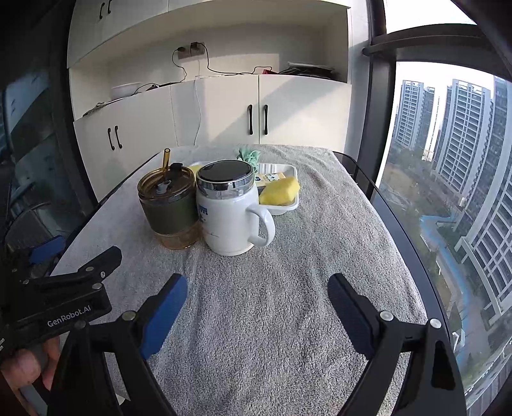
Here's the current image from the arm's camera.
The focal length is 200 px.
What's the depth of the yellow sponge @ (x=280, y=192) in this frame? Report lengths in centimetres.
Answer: 34.7 cm
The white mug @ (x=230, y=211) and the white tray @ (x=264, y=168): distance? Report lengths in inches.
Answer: 10.9 in
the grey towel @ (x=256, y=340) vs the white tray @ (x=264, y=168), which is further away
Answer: the white tray
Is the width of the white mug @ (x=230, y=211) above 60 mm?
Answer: yep
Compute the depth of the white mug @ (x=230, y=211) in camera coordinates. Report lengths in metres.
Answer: 0.237 m
